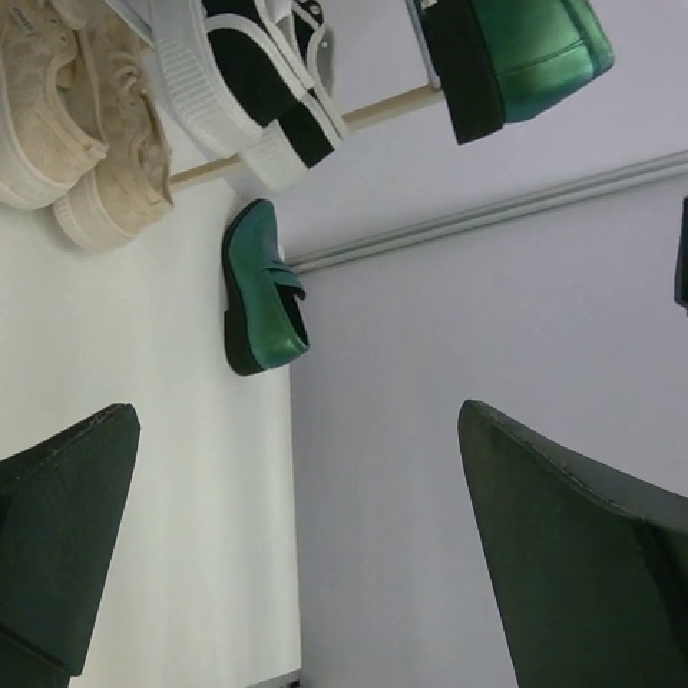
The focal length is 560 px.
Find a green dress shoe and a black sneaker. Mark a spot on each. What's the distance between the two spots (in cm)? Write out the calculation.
Green dress shoe: at (264, 326), depth ≈ 76.6 cm
Black sneaker: at (232, 70), depth ≈ 34.5 cm
Difference across the image ≈ 14.4 cm
Depth difference = 76.6 - 34.5 = 42.1 cm
Straight-line distance = sqrt(difference across the image^2 + depth difference^2) = sqrt(14.4^2 + 42.1^2) = 44.5 cm
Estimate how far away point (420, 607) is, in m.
0.82
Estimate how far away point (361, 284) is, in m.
1.05
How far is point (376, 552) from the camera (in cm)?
87.5
